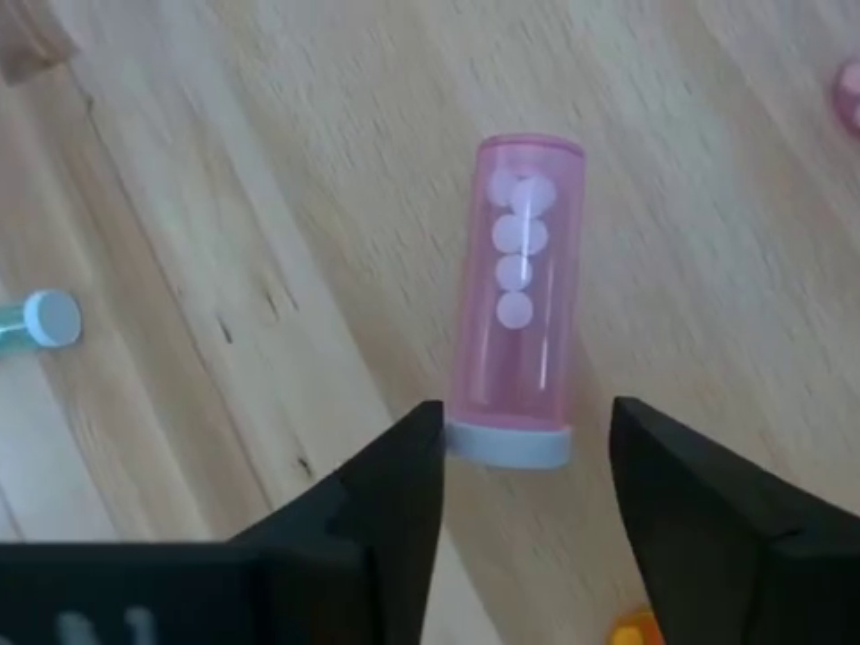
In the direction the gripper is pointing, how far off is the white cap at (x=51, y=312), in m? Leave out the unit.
0.157
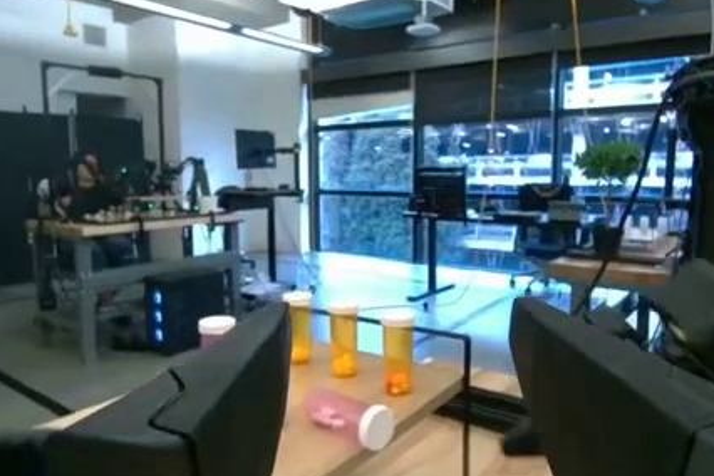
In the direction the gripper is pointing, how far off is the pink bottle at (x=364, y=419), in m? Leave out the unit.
0.177
